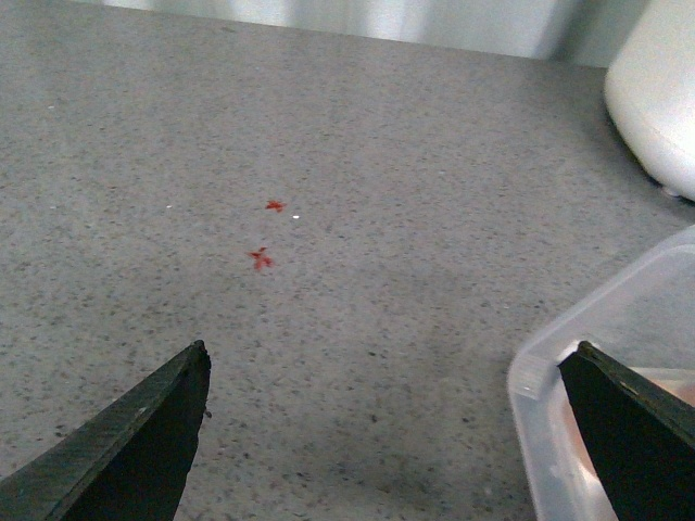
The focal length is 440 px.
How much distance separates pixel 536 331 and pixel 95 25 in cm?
51.2

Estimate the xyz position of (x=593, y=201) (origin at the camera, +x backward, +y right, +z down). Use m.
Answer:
(-0.325, 0.186, -0.050)

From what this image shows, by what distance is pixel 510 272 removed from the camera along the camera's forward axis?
26.7cm

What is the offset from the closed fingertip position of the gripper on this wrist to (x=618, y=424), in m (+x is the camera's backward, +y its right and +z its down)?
(0.019, 0.043, 0.009)

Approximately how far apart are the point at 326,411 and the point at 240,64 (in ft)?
1.17

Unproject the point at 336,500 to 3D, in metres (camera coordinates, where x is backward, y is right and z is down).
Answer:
(-0.174, -0.004, 0.095)

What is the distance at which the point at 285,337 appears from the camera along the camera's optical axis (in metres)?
0.22

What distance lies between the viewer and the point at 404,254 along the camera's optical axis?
26.9cm

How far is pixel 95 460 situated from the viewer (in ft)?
0.21

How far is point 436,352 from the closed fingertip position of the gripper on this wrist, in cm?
13.1

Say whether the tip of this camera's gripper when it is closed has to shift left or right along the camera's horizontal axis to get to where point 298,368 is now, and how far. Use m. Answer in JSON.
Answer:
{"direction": "left", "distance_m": 0.033}

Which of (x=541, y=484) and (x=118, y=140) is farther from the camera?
(x=118, y=140)

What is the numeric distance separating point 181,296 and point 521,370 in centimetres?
18.2

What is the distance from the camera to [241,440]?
0.611ft

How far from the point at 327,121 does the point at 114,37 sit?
0.26m

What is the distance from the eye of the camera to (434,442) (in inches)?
7.61

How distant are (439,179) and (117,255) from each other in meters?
0.22

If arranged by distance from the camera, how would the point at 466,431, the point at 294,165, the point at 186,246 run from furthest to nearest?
the point at 294,165 > the point at 186,246 > the point at 466,431

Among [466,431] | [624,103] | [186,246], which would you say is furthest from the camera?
[624,103]

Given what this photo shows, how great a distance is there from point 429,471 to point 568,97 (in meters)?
0.41

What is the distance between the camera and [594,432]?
9.0 centimetres

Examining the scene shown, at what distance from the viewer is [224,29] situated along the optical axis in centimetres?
47.2

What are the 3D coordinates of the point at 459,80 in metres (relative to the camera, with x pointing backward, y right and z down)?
(-0.439, 0.115, -0.190)

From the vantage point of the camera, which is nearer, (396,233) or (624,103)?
(396,233)

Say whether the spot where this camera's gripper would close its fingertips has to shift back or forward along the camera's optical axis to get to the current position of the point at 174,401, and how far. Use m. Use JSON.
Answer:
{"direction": "back", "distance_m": 0.021}

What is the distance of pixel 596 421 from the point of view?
0.09m

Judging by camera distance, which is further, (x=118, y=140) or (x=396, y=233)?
(x=118, y=140)
